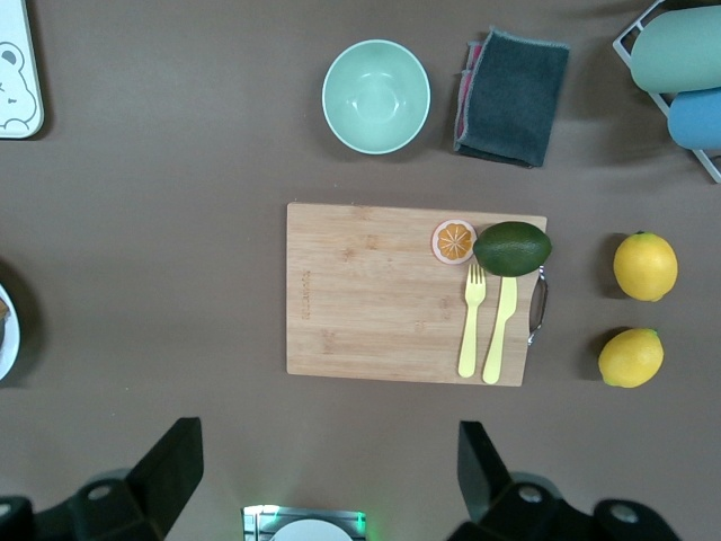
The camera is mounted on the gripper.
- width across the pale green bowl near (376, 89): 12.0 cm
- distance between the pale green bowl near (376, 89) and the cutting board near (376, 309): 27.4 cm
